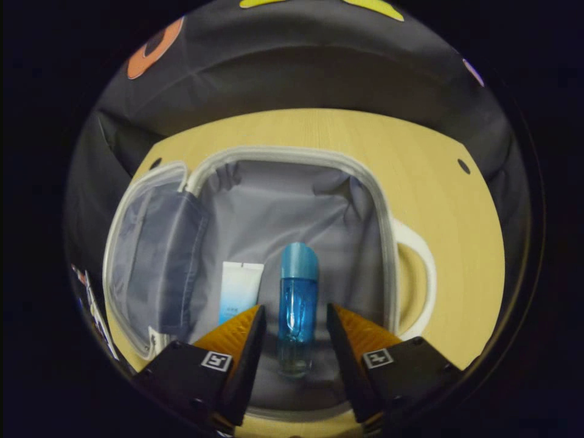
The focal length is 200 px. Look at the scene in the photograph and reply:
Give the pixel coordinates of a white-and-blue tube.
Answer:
(237, 292)

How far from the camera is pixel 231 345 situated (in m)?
0.08

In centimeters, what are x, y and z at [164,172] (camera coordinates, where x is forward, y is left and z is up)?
(25.6, 19.5, 8.7)

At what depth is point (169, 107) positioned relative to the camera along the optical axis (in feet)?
1.21

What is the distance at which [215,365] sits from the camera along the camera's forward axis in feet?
0.18

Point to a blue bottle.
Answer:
(297, 307)

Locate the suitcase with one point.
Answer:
(295, 182)

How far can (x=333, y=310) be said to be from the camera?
13.0 centimetres

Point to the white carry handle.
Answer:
(420, 280)

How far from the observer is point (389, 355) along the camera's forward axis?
0.06 metres

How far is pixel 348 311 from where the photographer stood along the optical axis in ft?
0.41

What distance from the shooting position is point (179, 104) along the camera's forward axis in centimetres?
37.7

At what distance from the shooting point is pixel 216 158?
0.22 m

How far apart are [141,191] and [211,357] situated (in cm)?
30.4

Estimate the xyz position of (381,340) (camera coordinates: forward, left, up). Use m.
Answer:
(0.080, -0.049, -0.072)
